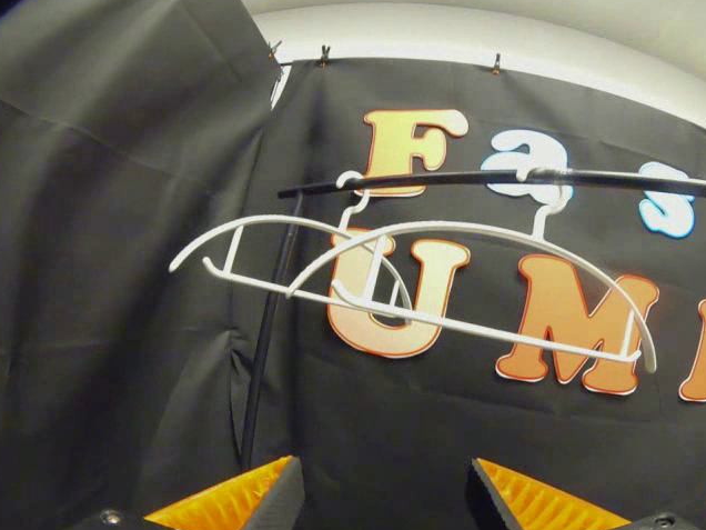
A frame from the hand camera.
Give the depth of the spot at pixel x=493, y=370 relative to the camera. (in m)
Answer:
0.611 metres
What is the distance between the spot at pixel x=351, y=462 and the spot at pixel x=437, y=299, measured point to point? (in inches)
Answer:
17.4 inches
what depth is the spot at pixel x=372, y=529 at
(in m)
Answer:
0.587 metres
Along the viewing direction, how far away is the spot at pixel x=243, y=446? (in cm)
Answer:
37.7 centimetres
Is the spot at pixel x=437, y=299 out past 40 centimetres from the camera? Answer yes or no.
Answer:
yes
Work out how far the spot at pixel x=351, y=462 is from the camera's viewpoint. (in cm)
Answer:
65.1 centimetres
